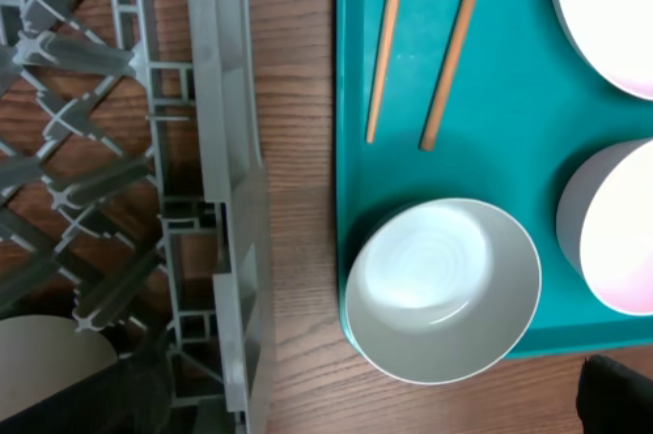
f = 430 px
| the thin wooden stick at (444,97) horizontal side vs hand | Right |
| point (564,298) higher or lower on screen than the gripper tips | Higher |
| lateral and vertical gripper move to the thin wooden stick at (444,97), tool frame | 4.1 cm to the right, then 2.6 cm up |
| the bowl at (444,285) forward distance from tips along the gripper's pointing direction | 17.4 cm |
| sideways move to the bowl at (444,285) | 4.7 cm to the right |
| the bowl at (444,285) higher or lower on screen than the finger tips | Higher |
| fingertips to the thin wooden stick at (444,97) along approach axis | 19.4 cm |
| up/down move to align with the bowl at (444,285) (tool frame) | 9.7 cm down |
